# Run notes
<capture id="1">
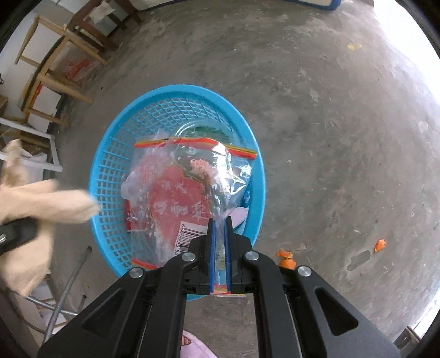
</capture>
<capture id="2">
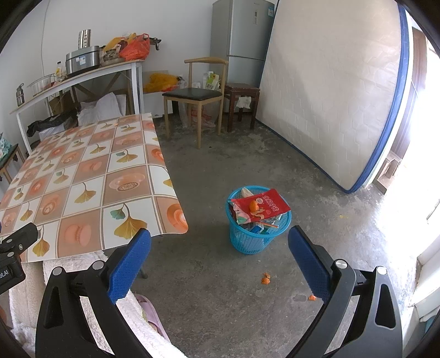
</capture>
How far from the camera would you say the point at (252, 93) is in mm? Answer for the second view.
Estimated at 1423 millimetres.
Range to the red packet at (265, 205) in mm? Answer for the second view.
610 millimetres.
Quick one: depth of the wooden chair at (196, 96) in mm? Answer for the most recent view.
It's 1169 millimetres away.
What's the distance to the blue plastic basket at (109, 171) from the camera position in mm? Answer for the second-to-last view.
Depth: 220 millimetres.
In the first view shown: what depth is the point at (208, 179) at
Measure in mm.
It's about 119 millimetres away.
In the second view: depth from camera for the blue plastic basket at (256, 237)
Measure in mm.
It's roughly 536 millimetres from the lens.
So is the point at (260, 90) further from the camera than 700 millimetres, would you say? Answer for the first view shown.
No.
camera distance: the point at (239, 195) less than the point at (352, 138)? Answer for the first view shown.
Yes.
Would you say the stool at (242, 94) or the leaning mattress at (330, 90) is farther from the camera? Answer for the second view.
That would be the stool.
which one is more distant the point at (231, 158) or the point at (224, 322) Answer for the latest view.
the point at (231, 158)
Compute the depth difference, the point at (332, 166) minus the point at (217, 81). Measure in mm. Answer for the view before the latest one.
Around -111 millimetres, I think.
